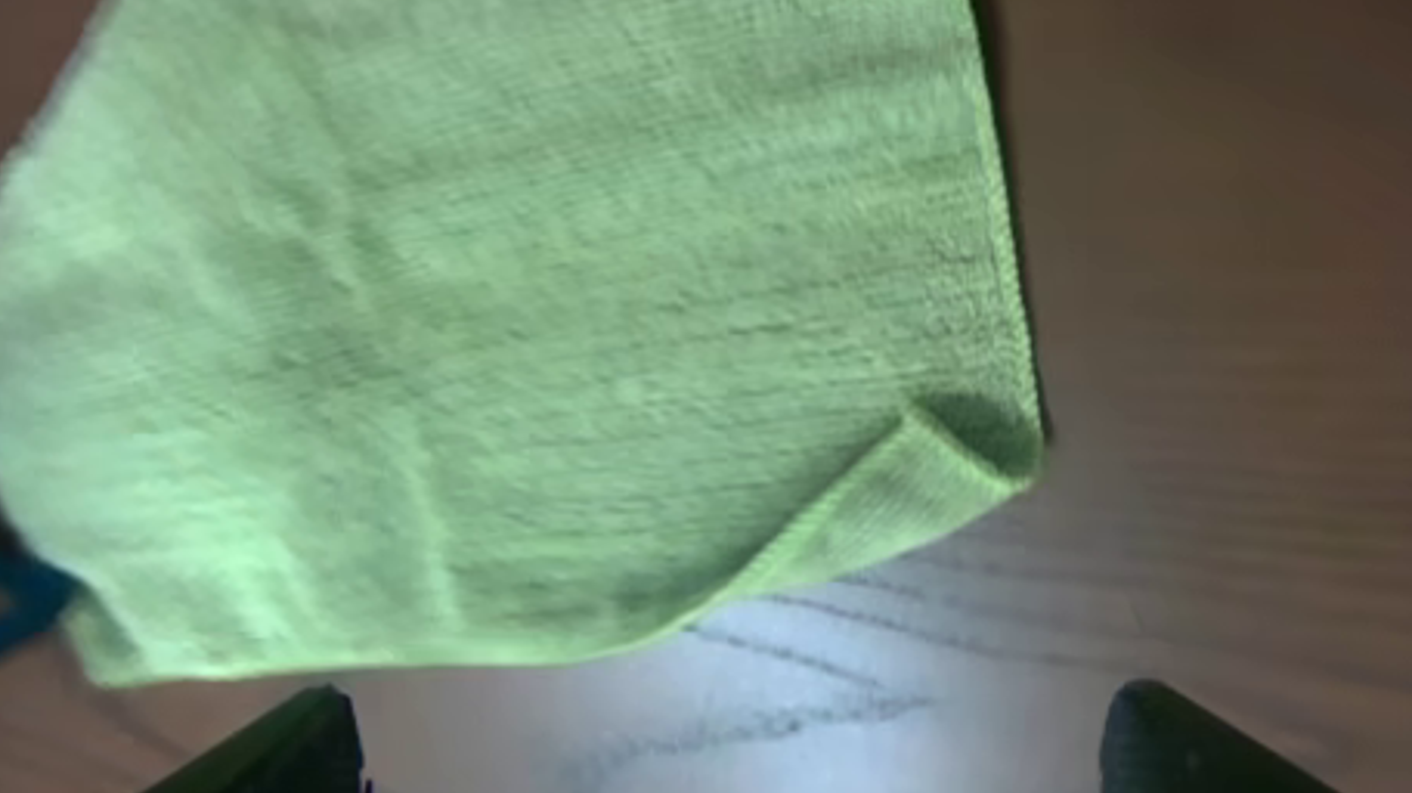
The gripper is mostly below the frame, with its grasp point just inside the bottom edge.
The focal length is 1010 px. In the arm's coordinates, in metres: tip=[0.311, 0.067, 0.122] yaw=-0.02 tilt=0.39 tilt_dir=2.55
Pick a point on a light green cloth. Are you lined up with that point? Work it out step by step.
Light green cloth: at (490, 339)
Spot straight below the gripper: (921, 425)
Offset right in the picture ≈ -0.105 m
Offset up in the picture ≈ 0.013 m
Picture right, in the arm's axes = (cos(yaw), sin(yaw)) = (cos(-0.02), sin(-0.02)) = (1.000, -0.020)
Picture up, in the arm's axes = (-sin(yaw), cos(yaw)) = (0.020, 1.000)
Move = offset right × picture right + offset up × picture up = -0.105 × (1.000, -0.020) + 0.013 × (0.020, 1.000) = (-0.105, 0.015) m
Goal = tip + move = (0.311, 0.067) + (-0.105, 0.015) = (0.206, 0.082) m
Distance to move = √((-0.105)² + 0.015²) = 0.106 m
Lined up (within 0.02 m)? 0.106 ≥ 0.02, so no
